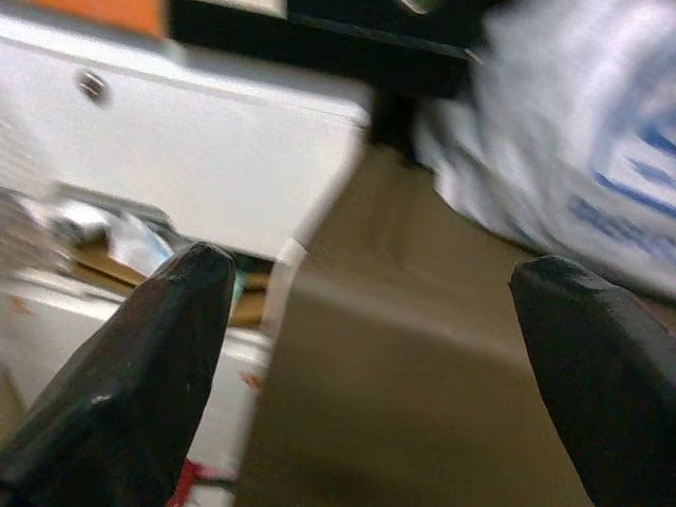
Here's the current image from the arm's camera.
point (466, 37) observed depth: 25.7 centimetres
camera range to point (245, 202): 37.8 centimetres
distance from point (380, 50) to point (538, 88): 10.0 centimetres
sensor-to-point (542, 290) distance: 8.7 centimetres
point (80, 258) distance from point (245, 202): 20.5 centimetres
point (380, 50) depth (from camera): 27.3 centimetres
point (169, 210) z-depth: 40.0 centimetres
